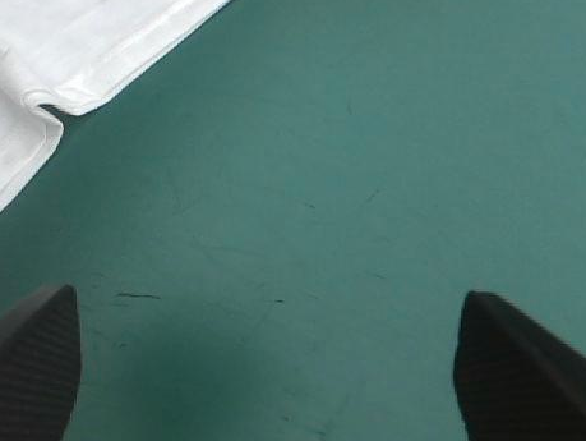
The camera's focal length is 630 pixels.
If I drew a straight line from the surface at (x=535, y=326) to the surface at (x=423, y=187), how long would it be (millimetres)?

269 millimetres

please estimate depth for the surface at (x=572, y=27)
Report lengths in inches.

16.3 inches

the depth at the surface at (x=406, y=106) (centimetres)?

38.0 centimetres

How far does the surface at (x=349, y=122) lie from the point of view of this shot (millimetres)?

371 millimetres

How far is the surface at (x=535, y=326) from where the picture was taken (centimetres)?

10.8 centimetres

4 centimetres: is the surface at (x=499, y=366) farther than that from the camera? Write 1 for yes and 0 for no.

1

